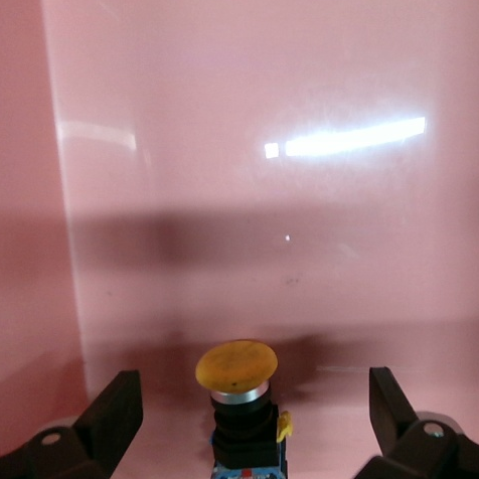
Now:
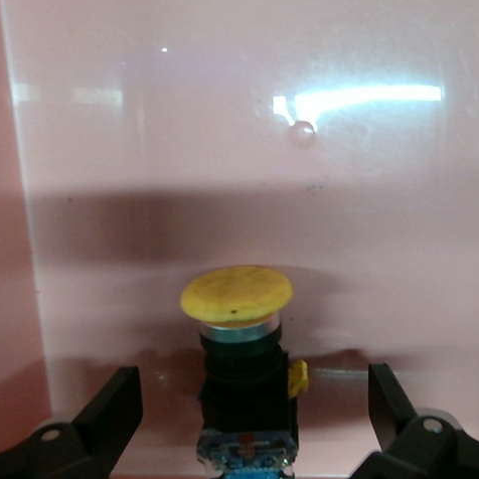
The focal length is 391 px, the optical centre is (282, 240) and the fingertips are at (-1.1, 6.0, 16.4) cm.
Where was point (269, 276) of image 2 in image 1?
[259, 350]
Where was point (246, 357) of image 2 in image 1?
[244, 414]
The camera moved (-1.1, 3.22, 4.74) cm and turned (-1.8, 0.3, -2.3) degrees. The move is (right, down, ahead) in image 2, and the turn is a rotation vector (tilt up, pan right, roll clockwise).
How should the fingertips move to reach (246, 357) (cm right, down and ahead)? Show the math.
In image 1: (244, 414)
Lens distortion: small
With the camera's turn undone = (244, 414) rotated by (1.8, -0.3, 2.3) degrees = (236, 398)
Disparity in y = 398 - 357 = 41 px
Pixels from centre = 398 - 240 = 158 px
Depth = (focal length * move down - pixels from centre * move ahead) / disparity = (391 * 3.22 - 158 * 4.74) / 41 = (1259.02 - 748.92) / 41 = 510.1 / 41 = 12.4 cm
Right of the camera = (x - centre x) * depth / focal length = (246 - 282) * 12.4 / 391 = -1.1 cm
Down from the camera = (y - centre y) * depth / focal length = (357 - 240) * 12.4 / 391 = 3.7 cm
From the fingertips = (right, down, depth) - fingertips = (-1.1, 3.7, 12.4) - (-1.1, 6.0, 16.4) = (0.0, -2.3, -4.0) cm
Between the fingers? no
